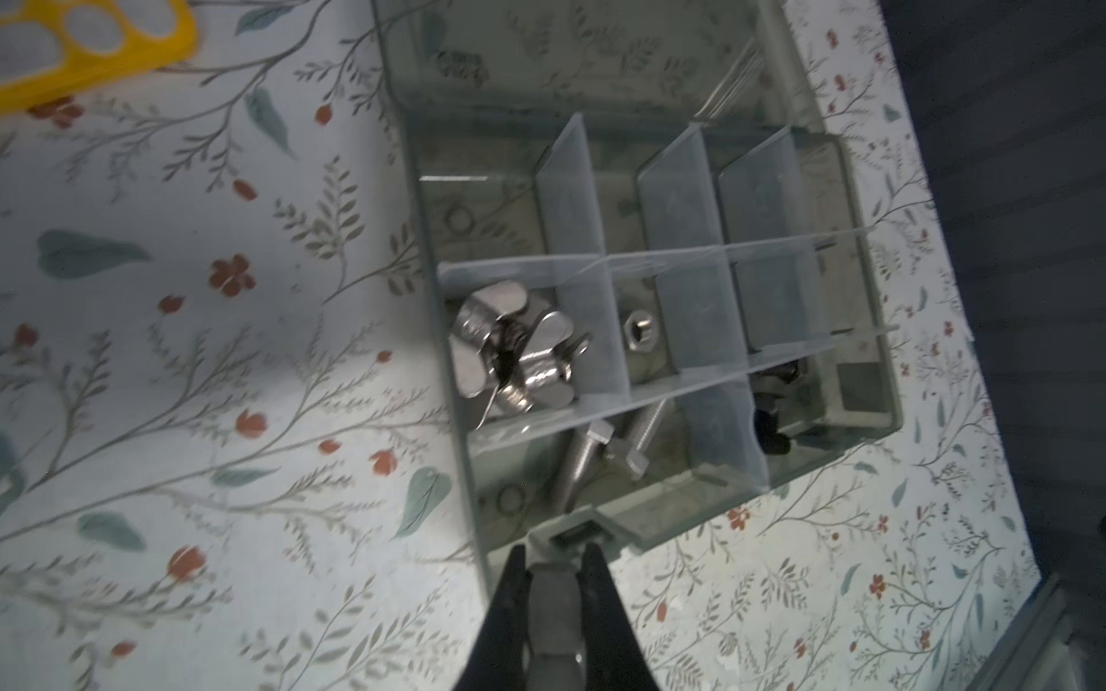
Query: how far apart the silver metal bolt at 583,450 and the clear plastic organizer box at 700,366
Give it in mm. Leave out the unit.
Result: 86
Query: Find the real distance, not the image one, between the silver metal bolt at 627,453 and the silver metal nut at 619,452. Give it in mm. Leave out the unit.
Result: 5
